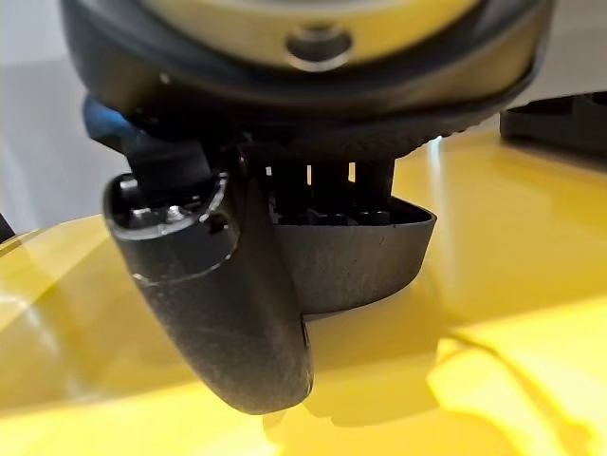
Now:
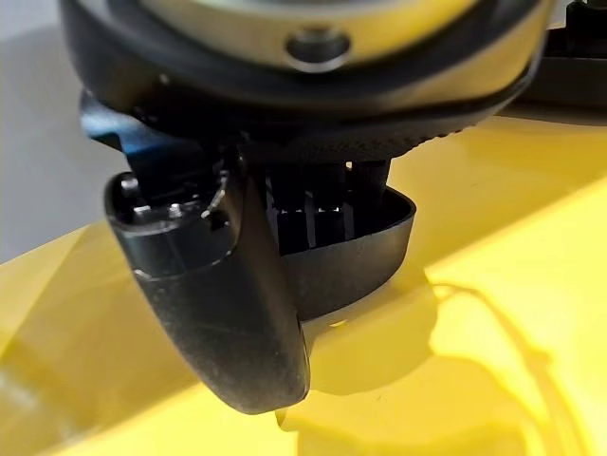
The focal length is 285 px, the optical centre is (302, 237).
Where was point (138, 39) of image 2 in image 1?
on the gripper
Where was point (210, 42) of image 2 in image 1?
on the gripper
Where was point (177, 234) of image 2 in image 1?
on the gripper
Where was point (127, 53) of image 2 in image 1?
on the gripper
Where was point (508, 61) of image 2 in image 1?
on the gripper
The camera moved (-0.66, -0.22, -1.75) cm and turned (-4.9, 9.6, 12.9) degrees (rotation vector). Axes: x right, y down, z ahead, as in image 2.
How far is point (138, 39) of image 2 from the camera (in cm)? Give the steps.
Match in image 1: it moves with the camera, so can't triangulate
Estimated depth ≈ 4.4 cm
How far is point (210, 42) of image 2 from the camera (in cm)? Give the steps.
Match in image 1: it moves with the camera, so can't triangulate
Estimated depth ≈ 4.4 cm
